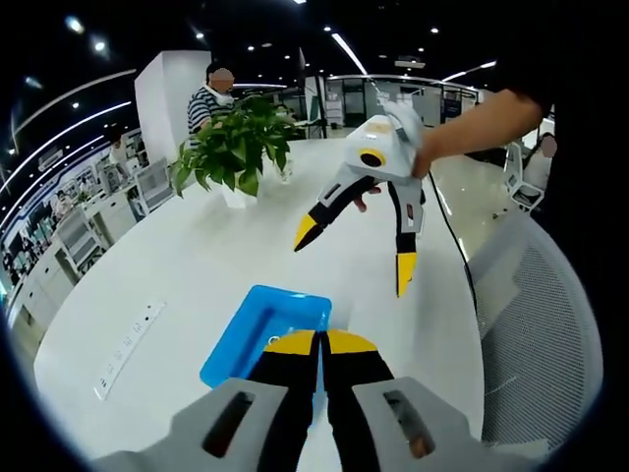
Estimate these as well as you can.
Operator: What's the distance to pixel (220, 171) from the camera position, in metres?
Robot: 0.469 metres
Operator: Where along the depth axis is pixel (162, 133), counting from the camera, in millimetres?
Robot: 2115 millimetres
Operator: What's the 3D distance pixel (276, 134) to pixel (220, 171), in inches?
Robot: 7.0 inches
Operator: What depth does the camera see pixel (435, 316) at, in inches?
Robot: 10.6 inches
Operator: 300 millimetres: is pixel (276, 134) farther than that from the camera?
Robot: yes
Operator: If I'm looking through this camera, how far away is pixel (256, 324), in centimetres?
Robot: 28.6 centimetres
